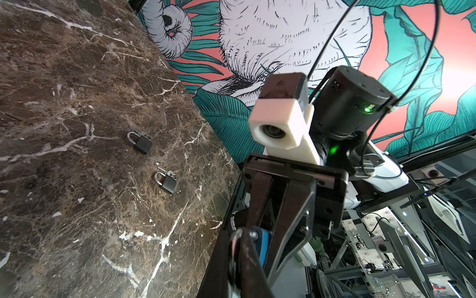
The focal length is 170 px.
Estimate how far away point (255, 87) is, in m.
0.645
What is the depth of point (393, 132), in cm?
59.7
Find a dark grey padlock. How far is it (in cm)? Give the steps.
Position in the image: (167, 182)
Edges: (155, 174), (175, 188)
Size in the image = √((175 - 155)² + (188 - 174)²) = 24 px
Real size ≈ 5.2 cm
Distance = focal length · real size / size in the image = 170 · 5.2 / 24 = 36.8 cm
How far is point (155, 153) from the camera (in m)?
0.387
